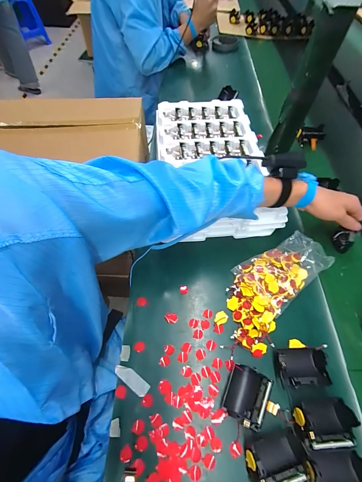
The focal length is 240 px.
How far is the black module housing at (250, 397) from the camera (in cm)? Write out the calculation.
Opposite edges: (256, 370), (240, 423)
Actual size ≈ 8.0 cm
Size in the image = √((256 − 240)² + (423 − 370)²) = 55 px
Distance from the camera = focal length × actual size ÷ size in the image = 240 × 8.0 ÷ 55 = 34.9 cm
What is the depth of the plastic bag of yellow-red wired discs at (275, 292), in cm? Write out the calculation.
Opposite edges: (308, 237), (232, 338)
Actual size ≈ 23.1 cm
Size in the image = √((308 − 232)² + (338 − 237)²) = 126 px
Distance from the camera = focal length × actual size ÷ size in the image = 240 × 23.1 ÷ 126 = 44.0 cm
